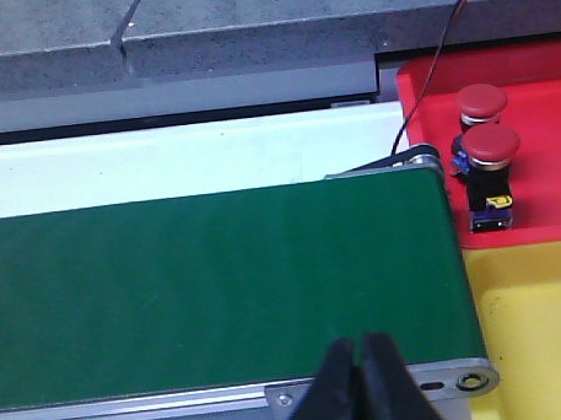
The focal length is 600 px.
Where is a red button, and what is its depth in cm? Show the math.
Pixel: (480, 101)
Edge pixels: (457, 101), (506, 101)
Span in the image = 506 − 457 = 49 px
Actual span ≈ 3.5 cm
Distance from the camera = focal length × actual span / span in the image = 600 × 3.5 / 49 = 42.9 cm
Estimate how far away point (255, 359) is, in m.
0.306
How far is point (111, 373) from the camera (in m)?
0.308
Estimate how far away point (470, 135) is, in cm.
40.8
